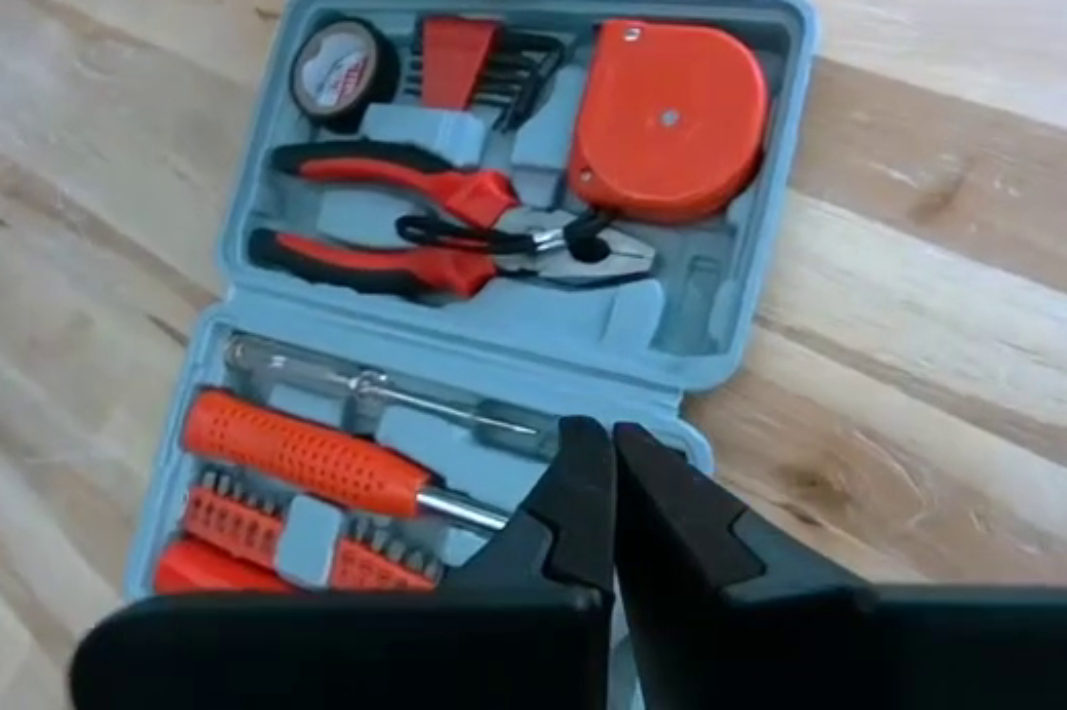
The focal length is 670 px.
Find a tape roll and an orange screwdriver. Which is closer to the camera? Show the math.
Tape roll: pixel (345, 62), depth ≈ 25.7 cm
Orange screwdriver: pixel (329, 462), depth ≈ 22.9 cm
Compare the depths: 22.9 < 25.7
Closer: orange screwdriver
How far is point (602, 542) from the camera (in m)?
0.067
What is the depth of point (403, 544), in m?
0.221
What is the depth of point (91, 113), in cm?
33.8
